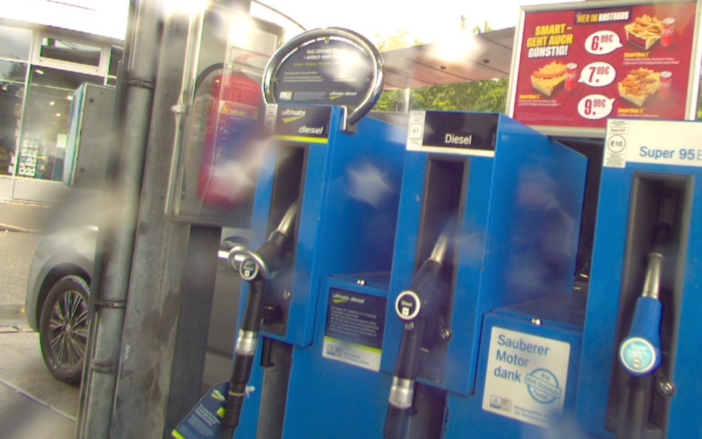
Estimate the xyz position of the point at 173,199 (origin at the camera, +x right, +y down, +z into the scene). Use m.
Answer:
(-0.57, -0.07, 2.05)

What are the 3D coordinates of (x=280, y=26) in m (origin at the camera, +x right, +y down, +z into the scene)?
(-0.22, -0.60, 1.96)

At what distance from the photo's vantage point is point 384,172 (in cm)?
148

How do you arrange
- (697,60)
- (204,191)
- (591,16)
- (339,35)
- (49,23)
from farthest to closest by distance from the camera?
(49,23) → (204,191) → (339,35) → (591,16) → (697,60)

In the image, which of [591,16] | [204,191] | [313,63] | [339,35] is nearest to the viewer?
[591,16]

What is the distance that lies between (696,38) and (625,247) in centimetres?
102

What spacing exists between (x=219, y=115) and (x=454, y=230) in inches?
30.0

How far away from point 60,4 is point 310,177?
548 inches

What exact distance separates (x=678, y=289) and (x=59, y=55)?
17.7 metres

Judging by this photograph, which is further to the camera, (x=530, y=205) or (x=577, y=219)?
(x=577, y=219)

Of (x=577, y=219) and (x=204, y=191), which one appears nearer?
(x=577, y=219)

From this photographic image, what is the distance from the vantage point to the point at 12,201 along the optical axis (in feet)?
45.1

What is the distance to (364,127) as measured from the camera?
1.38 metres

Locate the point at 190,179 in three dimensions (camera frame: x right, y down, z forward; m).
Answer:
(-0.48, -0.12, 1.89)

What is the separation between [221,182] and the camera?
180cm

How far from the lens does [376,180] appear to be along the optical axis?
152 centimetres

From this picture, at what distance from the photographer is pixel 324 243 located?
2957mm

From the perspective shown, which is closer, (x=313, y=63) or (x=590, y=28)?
(x=590, y=28)

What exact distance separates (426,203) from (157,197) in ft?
2.98

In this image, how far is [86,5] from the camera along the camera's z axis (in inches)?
528

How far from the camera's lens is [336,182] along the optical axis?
4.49ft

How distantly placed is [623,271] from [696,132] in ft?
3.38

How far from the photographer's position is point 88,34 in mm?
13798
